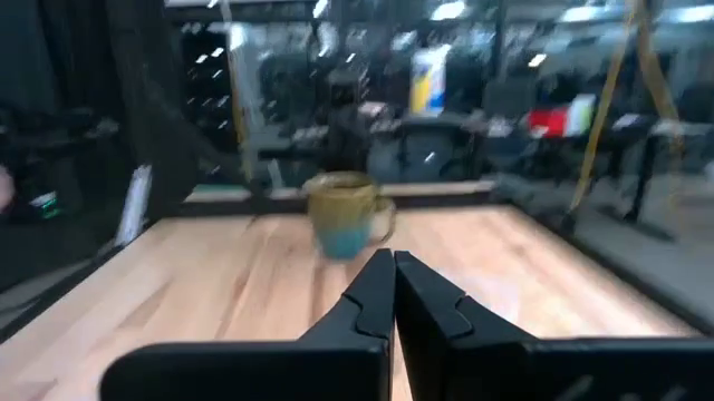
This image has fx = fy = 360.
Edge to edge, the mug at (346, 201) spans 11 cm.
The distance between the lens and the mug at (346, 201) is 50 cm.
